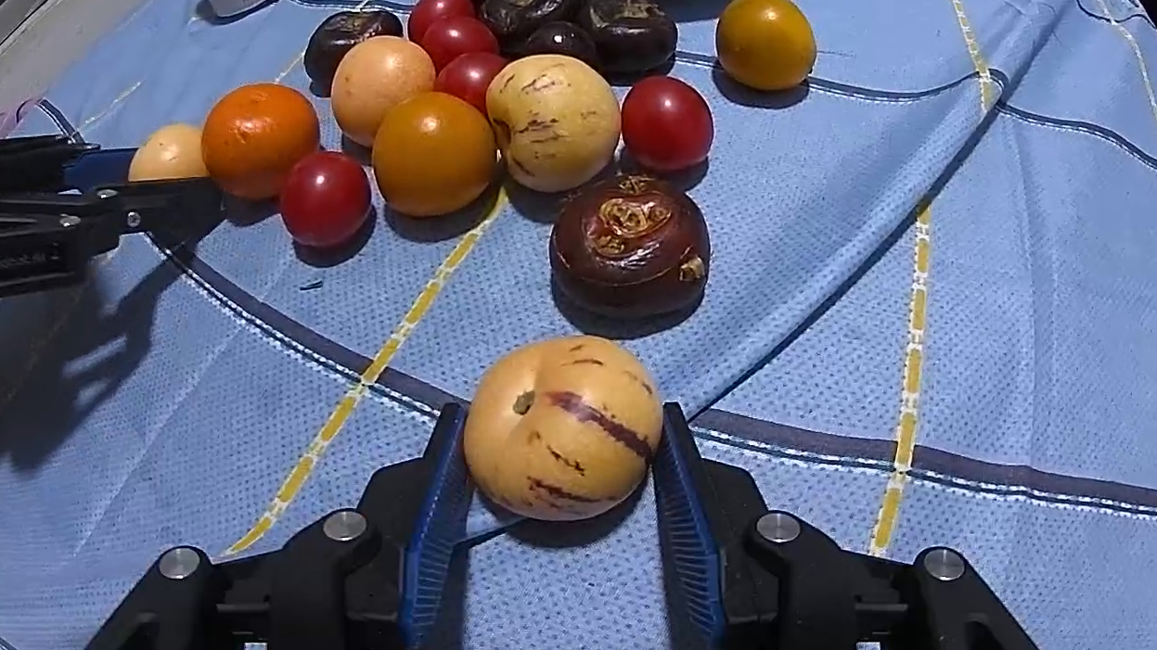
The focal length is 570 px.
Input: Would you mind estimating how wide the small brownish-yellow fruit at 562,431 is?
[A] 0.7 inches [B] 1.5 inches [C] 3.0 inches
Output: [B] 1.5 inches
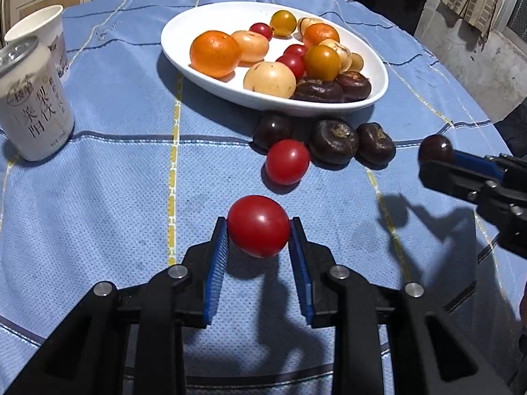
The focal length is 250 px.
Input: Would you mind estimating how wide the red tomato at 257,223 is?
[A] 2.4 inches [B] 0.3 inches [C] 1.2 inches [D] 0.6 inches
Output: [C] 1.2 inches
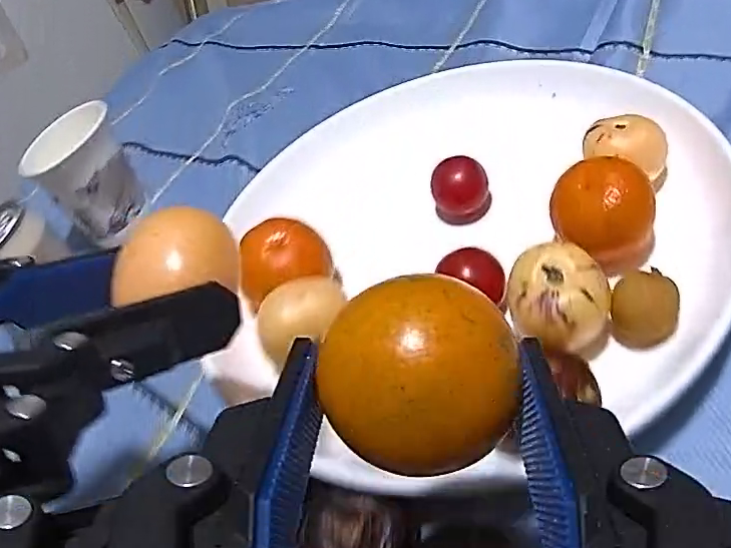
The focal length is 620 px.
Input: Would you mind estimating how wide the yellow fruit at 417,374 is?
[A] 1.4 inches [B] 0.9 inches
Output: [A] 1.4 inches
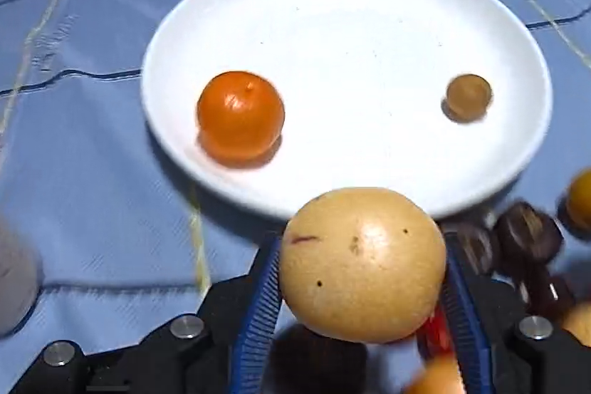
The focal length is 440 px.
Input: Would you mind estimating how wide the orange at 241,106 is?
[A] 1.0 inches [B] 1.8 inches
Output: [B] 1.8 inches
